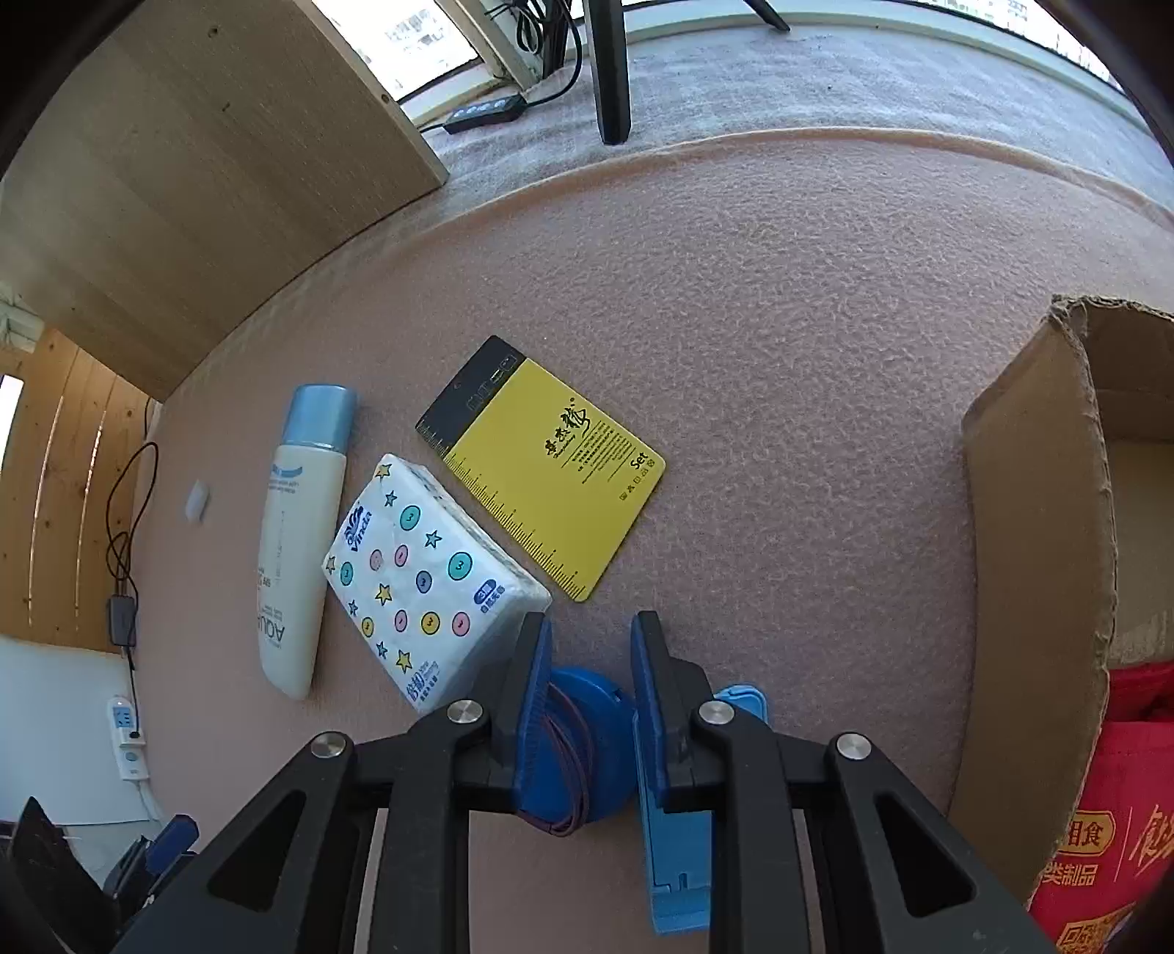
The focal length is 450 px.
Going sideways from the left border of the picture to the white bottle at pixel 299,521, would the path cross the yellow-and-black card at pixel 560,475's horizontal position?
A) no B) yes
A
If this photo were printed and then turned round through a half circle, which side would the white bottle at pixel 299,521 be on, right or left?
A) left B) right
B
